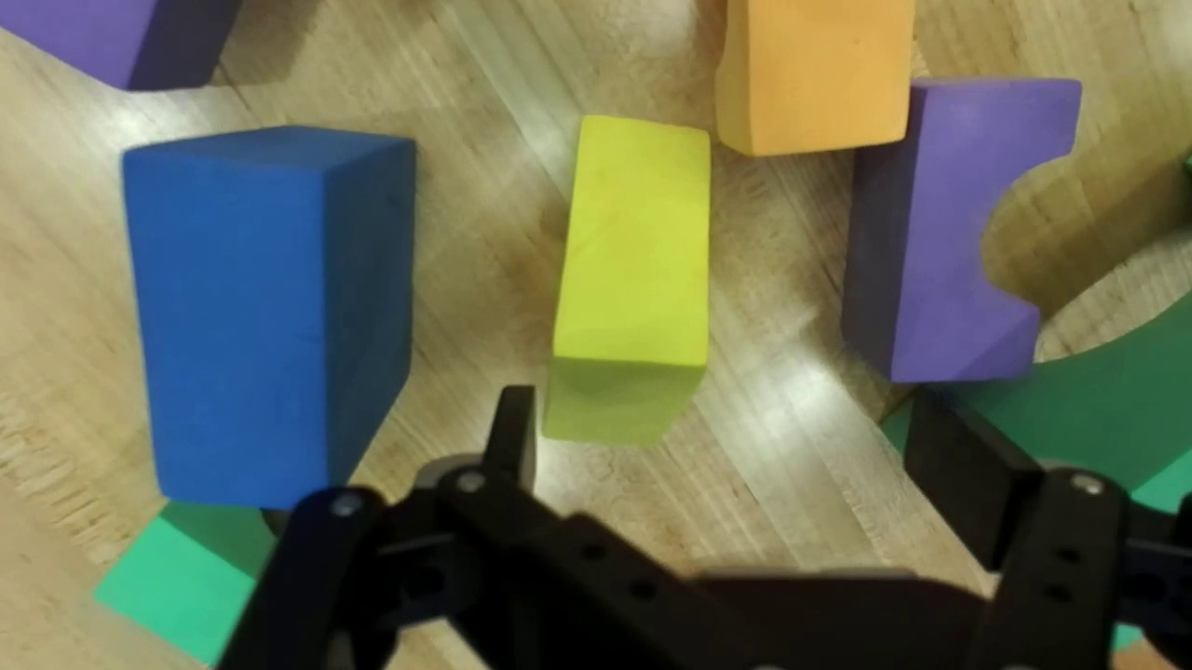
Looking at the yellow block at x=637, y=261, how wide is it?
37 mm

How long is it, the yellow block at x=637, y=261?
98 mm

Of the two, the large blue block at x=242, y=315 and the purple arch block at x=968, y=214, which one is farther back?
the purple arch block

